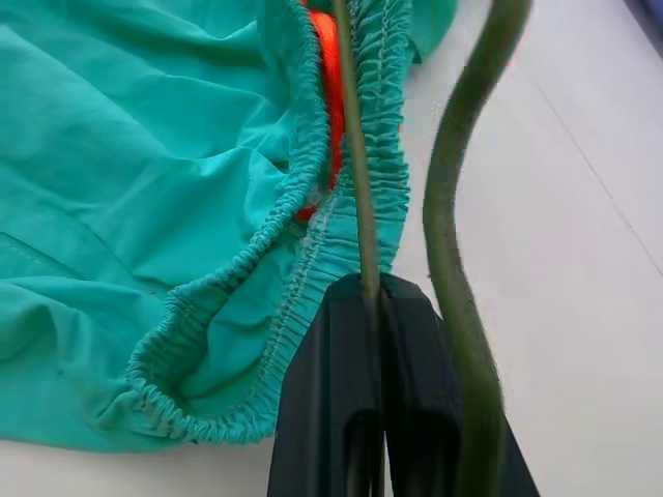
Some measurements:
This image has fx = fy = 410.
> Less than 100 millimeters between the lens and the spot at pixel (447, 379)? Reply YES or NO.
YES
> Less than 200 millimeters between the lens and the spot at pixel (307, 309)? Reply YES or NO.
YES
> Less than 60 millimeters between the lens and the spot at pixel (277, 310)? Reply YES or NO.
NO
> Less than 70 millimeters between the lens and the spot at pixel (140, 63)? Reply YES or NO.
NO
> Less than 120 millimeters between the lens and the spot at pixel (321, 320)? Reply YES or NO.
YES
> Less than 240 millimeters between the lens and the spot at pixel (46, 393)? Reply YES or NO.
YES
